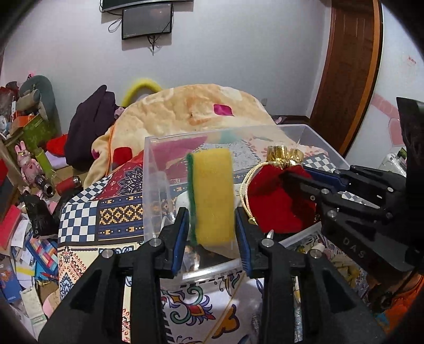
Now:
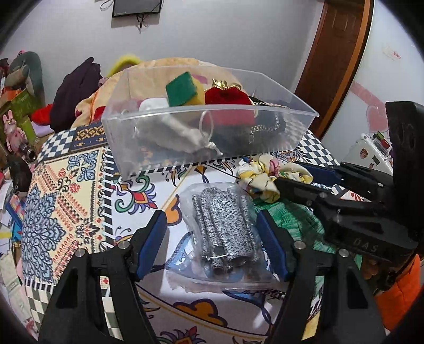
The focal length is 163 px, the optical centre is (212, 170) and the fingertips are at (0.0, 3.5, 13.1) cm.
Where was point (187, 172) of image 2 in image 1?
[240, 278]
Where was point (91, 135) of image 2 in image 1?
[118, 219]
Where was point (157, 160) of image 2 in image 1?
[207, 268]
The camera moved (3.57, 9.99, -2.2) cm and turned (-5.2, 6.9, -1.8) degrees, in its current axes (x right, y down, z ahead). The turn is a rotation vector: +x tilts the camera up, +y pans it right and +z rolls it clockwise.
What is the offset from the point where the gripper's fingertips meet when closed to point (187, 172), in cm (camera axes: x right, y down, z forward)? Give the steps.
Match in image 1: (240, 278)
Lens distortion: too large to triangulate
Depth by eye ~ 17.7 cm
Right of the camera = (x - centre x) * depth / focal length = (187 - 212) * 17.7 / 163 = -2.7 cm
Down from the camera = (y - centre y) * depth / focal length = (172 - 170) * 17.7 / 163 = 0.2 cm
From the fingertips = (right, down, depth) - fingertips = (-2.7, 0.2, 17.7) - (0.0, 3.5, 13.1) = (-2.7, -3.3, 4.6) cm
Is that point where the fingertips would close? no
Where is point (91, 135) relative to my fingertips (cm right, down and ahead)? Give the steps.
Match in image 1: (118, 219)
Lens distortion: too large to triangulate
Depth by eye ~ 19.6 cm
Right of the camera ~ -18.7 cm
Down from the camera ~ -5.5 cm
From the fingertips = (right, down, depth) - fingertips = (-18.7, -5.5, 19.6) - (0.0, 3.5, 13.1) = (-18.7, -9.0, 6.5) cm
Is that point where the fingertips would close? no
